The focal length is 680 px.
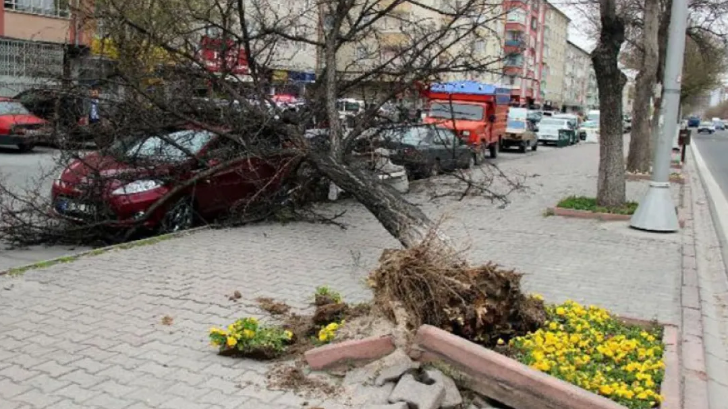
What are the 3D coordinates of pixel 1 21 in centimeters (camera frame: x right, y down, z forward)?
(-1580, -800, 2941)

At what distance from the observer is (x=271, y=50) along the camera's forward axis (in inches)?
401

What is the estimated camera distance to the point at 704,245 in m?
10.1

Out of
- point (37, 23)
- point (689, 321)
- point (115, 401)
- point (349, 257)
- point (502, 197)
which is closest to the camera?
point (115, 401)

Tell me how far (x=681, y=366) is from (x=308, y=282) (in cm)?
335

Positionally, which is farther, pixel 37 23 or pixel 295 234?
pixel 37 23

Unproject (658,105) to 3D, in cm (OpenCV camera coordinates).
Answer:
(861, -290, 1984)

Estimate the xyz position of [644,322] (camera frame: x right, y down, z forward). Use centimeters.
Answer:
(219, 92, 529)

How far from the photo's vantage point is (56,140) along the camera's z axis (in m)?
8.39

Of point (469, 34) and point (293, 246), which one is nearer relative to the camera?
point (293, 246)

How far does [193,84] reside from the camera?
9206mm

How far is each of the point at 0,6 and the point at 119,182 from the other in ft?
85.2

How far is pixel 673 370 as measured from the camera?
430 centimetres

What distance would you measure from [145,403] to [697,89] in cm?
5297

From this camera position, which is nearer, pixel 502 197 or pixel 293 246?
pixel 293 246

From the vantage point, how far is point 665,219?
1021 centimetres

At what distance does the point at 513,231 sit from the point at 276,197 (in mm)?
3538

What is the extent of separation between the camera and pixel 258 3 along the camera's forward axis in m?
9.98

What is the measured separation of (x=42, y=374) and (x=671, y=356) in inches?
160

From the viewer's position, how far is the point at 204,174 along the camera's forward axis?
8.61m

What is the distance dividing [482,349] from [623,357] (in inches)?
41.1

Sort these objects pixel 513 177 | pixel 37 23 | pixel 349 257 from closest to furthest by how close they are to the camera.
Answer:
pixel 349 257 < pixel 513 177 < pixel 37 23

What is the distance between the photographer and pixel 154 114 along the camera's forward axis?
877 cm
